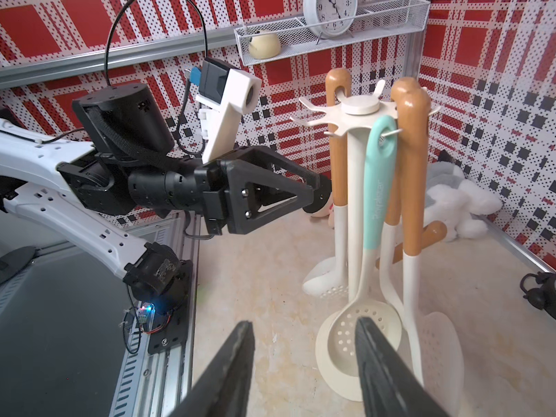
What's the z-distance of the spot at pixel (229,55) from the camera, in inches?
~22.8 inches.

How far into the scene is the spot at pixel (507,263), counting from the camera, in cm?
~45.9 centimetres.

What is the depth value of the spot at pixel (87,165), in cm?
~28.4 centimetres.

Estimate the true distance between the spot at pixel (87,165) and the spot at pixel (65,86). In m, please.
~0.452 metres.

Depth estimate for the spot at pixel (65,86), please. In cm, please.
~58.0 centimetres.

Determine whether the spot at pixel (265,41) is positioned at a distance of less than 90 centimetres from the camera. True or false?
True.

